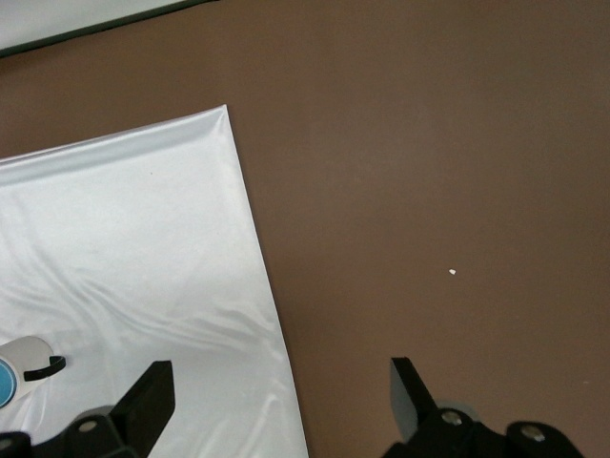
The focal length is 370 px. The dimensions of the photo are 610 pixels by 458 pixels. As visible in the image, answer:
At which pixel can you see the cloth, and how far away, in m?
[133,248], 0.618 m

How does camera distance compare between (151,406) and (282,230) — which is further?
(282,230)

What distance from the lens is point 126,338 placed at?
626 millimetres

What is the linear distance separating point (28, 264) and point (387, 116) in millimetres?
653

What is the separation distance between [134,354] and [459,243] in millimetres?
581

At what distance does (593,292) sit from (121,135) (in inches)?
32.57

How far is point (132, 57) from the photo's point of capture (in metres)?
0.603

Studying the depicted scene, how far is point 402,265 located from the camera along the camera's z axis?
0.614m

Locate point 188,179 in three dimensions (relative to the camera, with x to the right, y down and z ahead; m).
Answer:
(-0.197, -0.084, 0.610)

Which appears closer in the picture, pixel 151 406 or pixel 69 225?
pixel 151 406

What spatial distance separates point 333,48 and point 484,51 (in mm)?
245

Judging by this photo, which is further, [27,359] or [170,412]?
[27,359]

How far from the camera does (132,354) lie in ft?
2.059

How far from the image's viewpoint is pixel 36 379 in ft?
1.822

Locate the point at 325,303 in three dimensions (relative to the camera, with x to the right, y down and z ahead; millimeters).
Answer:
(30, 123, 620)

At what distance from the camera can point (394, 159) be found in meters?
0.605

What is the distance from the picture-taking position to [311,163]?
60.8 centimetres

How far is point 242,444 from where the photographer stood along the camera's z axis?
63.3cm
